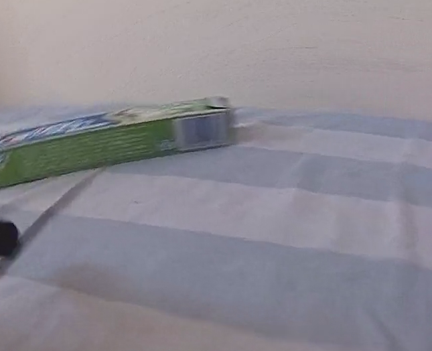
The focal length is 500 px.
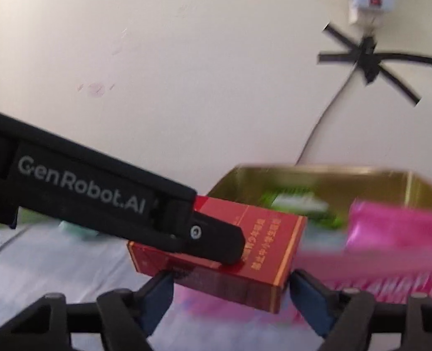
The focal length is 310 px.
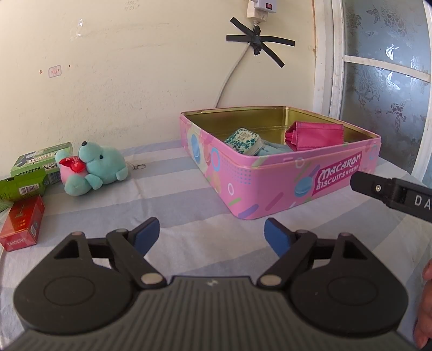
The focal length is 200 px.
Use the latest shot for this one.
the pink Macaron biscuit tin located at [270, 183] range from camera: 7.6 inches
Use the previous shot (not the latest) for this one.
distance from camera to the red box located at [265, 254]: 4.8 inches
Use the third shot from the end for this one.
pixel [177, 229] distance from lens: 9.8 inches
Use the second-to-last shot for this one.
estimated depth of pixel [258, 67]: 19.4 inches
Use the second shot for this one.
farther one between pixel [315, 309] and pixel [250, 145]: Pixel [250, 145]
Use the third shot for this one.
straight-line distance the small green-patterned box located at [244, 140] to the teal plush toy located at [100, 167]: 8.0 inches
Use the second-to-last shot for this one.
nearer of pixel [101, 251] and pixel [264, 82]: Pixel [101, 251]
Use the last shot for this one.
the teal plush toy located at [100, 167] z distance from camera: 9.9 inches
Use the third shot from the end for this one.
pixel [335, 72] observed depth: 17.4 inches
